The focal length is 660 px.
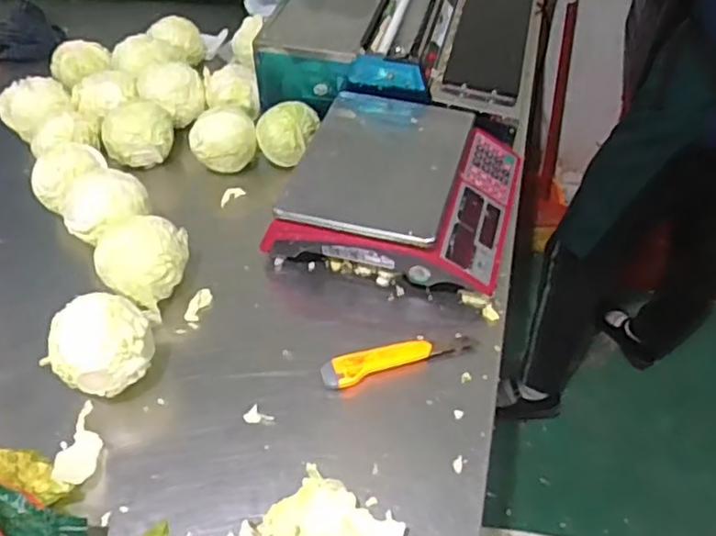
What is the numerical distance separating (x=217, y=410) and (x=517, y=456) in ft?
3.520

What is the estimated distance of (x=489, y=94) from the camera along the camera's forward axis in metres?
1.082

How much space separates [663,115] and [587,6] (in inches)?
32.37

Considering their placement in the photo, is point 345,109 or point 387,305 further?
point 345,109

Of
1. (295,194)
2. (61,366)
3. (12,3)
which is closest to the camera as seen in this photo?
(61,366)

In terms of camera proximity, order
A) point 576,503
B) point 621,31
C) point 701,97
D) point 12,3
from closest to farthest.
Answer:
1. point 701,97
2. point 12,3
3. point 576,503
4. point 621,31

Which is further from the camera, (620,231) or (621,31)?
(621,31)

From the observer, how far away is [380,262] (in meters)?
0.922

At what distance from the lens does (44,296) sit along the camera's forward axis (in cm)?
92.2

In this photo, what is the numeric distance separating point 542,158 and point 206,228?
135.6 cm

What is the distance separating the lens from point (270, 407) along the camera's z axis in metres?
0.794

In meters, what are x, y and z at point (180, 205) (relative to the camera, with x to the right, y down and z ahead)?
(-0.302, -0.107, 1.124)

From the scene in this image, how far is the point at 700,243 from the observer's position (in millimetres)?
1430

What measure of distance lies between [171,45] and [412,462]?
87.3 centimetres

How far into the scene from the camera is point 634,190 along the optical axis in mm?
1328

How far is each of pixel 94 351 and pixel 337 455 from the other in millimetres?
298

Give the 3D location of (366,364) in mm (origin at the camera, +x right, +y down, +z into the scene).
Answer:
(11, 120, 820)

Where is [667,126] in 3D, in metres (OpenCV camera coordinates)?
(0.575, -0.263, 1.226)

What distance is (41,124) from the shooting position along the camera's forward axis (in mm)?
1073

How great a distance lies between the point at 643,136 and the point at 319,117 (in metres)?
0.630

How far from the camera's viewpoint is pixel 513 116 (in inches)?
41.67

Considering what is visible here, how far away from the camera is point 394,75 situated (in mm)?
1034

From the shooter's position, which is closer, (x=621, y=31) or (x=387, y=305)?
(x=387, y=305)
